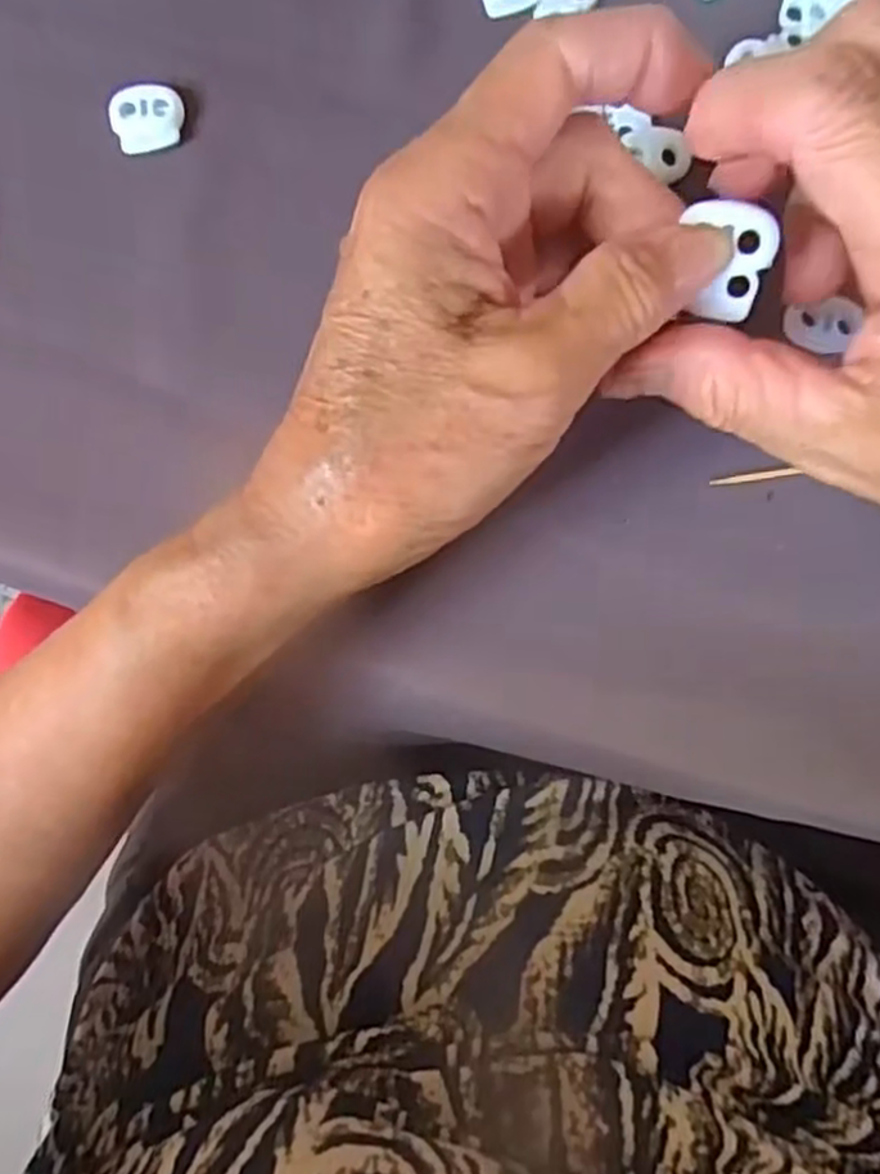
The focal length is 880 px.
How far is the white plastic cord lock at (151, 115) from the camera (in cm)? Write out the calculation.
Edge pixels: (108, 117), (186, 117)
Real span ≈ 2.4 cm
Span in pixels = 186 - 108 = 78 px
Distance = focal length * real span / span in pixels = 880 * 2.4 / 78 = 27.1 cm
